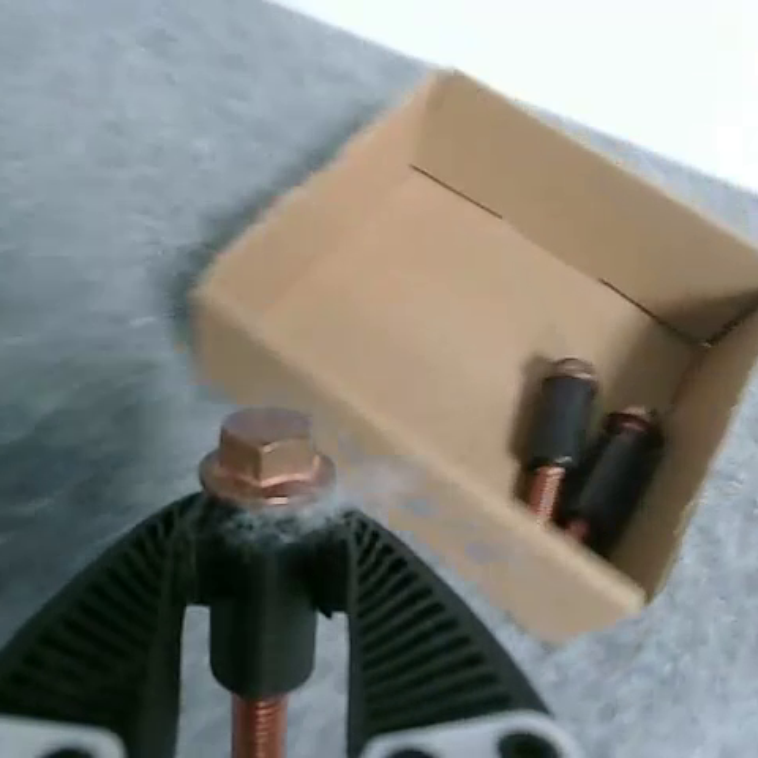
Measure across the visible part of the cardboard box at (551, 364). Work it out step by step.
Actual size ~ 15.7 cm
Opposite edges: (310, 177), (702, 481)
Size in pixels = sqrt((702 - 310)**2 + (481 - 177)**2) = 496 px
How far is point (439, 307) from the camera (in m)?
0.285
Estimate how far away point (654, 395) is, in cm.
27.9
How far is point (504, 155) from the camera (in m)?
0.287
